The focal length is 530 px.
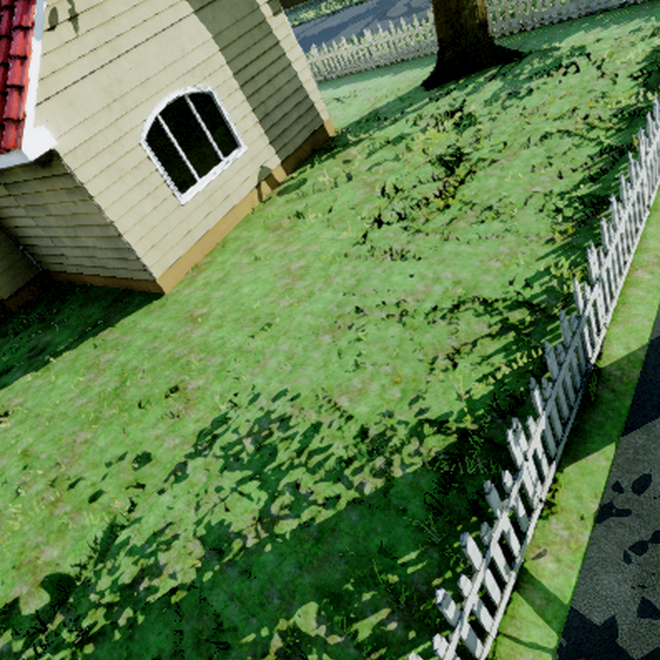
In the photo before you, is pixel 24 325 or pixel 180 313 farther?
pixel 24 325

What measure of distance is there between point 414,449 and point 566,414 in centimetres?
143

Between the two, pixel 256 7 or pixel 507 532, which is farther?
pixel 256 7

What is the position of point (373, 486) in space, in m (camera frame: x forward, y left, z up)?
(5.07, -0.42, -1.46)

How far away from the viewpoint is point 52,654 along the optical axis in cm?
522

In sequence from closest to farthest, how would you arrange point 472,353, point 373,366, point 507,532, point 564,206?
1. point 507,532
2. point 472,353
3. point 373,366
4. point 564,206

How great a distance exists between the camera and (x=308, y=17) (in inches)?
1150

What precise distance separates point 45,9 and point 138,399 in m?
5.97

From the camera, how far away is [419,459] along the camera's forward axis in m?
5.08

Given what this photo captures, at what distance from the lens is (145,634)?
4.96 meters

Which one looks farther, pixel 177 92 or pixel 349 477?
pixel 177 92

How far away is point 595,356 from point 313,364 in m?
3.22

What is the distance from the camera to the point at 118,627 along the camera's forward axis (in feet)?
16.8

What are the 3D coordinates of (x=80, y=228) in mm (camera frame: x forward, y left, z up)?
(9889, 4569, 1888)

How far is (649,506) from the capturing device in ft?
13.1

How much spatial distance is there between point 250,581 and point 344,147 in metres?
9.34

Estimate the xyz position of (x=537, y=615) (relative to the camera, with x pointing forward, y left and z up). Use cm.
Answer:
(381, -148, -202)

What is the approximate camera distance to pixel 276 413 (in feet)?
20.8

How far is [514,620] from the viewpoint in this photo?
385 cm

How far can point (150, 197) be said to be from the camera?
31.1 ft

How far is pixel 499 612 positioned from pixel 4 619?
17.0 ft

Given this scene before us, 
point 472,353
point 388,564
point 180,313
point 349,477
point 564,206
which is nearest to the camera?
point 388,564

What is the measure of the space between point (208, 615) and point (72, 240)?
8177mm
